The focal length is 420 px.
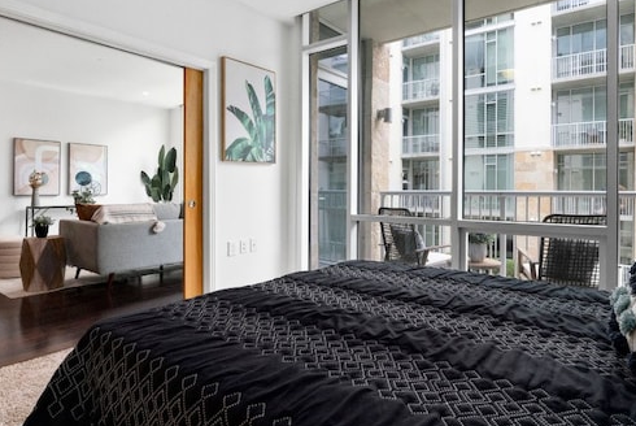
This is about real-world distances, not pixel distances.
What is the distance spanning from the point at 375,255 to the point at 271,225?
1044mm

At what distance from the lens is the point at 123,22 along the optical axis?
2.96m

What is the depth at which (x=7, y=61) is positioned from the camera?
5.50 m

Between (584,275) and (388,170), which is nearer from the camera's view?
(584,275)

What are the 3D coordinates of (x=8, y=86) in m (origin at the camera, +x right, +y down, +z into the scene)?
(-4.41, -1.83, 6.34)

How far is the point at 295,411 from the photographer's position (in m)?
0.81

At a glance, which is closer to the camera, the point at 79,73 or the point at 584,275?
the point at 584,275

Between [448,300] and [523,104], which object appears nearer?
[448,300]

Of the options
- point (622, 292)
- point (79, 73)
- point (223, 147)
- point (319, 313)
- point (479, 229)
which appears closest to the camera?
point (622, 292)

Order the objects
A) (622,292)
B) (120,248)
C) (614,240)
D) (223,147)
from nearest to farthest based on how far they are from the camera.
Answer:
(622,292), (614,240), (223,147), (120,248)

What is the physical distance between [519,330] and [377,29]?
3.24 m

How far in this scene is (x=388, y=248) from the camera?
12.1 feet

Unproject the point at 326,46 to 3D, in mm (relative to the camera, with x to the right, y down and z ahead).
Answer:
(87, -1601, 3989)

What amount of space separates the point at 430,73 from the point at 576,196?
4.85 feet

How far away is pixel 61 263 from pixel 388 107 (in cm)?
381

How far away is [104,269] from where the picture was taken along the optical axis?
449 cm

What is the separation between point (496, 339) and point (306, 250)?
3165mm

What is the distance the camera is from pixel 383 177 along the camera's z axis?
379 cm

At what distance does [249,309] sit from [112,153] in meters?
6.99

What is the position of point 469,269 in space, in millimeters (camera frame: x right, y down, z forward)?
(1194, 441, 3276)

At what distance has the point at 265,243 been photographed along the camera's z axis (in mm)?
4091

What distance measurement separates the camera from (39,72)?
5958mm

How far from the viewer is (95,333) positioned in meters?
1.33
